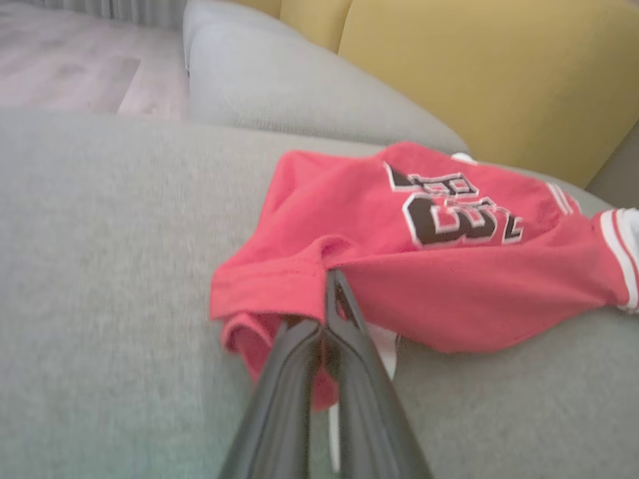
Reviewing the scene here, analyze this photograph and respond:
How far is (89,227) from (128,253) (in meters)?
0.03

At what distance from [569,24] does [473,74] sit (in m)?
0.21

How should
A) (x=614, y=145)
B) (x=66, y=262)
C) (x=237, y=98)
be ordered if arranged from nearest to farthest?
(x=66, y=262) → (x=237, y=98) → (x=614, y=145)

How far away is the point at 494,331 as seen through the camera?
0.522 feet

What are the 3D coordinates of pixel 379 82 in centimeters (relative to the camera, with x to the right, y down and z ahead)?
(17.4, -45.7, 95.8)

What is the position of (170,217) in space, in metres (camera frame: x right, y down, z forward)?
(-0.086, -0.013, 0.189)

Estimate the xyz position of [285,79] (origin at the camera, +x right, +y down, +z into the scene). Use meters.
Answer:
(-0.066, -0.319, 0.658)

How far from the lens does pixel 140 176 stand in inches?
8.54

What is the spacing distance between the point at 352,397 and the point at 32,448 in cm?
10.6

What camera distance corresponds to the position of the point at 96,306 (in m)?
0.14

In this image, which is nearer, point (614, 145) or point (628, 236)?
point (628, 236)

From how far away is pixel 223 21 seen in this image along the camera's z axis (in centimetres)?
124.0

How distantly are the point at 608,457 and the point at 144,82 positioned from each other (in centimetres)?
195.3

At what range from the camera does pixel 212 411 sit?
0.12 m

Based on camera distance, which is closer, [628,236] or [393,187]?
[393,187]

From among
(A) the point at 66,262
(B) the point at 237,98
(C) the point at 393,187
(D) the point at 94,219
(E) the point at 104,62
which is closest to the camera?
(A) the point at 66,262

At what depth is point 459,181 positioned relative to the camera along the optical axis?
308mm

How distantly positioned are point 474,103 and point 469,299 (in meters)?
0.79

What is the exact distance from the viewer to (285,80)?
0.66 metres

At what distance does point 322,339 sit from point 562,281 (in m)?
0.18

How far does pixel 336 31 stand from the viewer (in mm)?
1511

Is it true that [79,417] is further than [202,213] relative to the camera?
No

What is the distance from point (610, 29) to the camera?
22.30 inches
